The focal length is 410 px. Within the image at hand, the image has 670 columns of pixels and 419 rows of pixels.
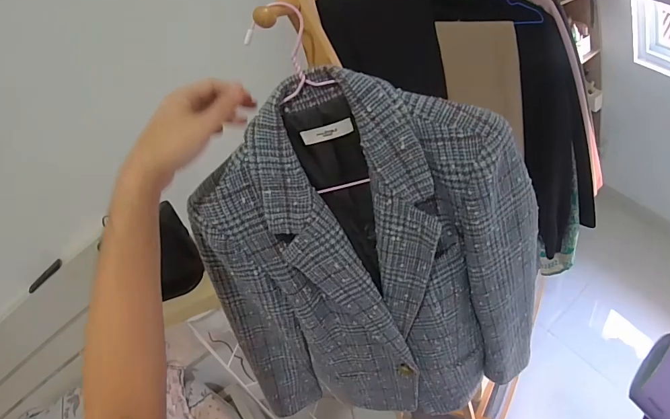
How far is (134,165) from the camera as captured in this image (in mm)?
363

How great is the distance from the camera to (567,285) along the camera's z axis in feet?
6.03

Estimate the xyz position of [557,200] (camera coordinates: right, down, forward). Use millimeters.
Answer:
(577, -43, 962)

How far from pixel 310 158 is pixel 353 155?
0.165ft

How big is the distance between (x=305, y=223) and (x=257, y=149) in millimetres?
105

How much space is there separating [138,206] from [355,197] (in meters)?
0.25

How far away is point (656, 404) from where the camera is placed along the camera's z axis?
252 millimetres

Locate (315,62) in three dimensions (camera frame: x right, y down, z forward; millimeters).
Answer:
(-17, -150, 401)

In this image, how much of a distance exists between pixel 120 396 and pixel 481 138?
1.411ft

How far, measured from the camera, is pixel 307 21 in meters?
0.37

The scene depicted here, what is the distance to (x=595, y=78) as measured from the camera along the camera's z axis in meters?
1.57

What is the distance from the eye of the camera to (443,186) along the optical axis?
0.46 meters

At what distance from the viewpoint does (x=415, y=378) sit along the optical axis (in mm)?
701

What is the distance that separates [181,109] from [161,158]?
2.30 inches

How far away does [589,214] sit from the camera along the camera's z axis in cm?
99.3

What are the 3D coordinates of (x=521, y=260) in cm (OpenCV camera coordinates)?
(26.9, 6.5, 54.7)

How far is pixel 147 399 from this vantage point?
1.000 feet
